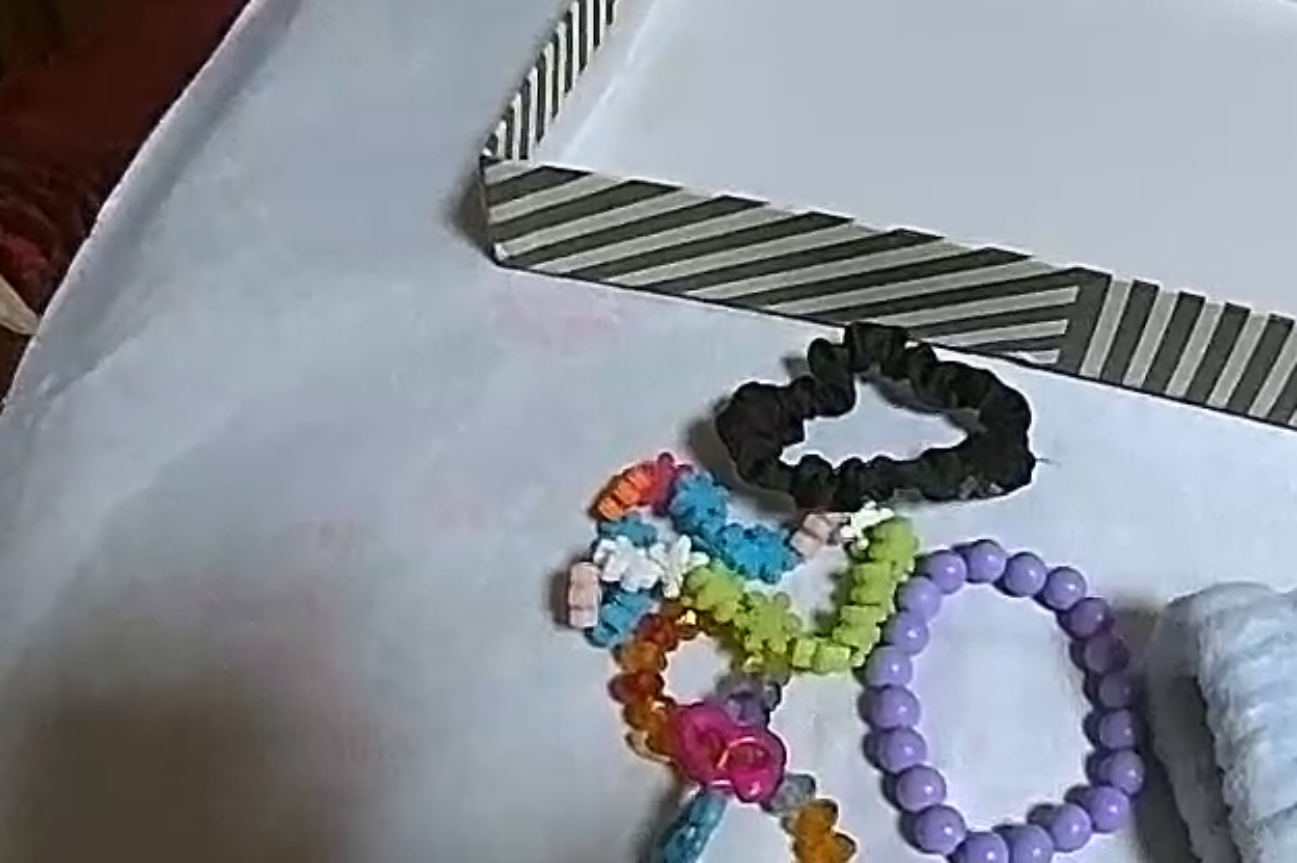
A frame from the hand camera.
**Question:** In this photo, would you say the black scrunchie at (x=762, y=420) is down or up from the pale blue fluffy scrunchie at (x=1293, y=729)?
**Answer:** Up

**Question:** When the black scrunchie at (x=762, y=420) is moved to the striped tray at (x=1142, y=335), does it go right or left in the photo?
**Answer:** Right

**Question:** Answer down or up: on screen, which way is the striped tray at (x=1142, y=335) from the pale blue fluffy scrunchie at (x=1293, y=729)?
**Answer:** Up

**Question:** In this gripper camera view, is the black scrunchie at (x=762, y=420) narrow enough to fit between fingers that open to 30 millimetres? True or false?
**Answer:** False

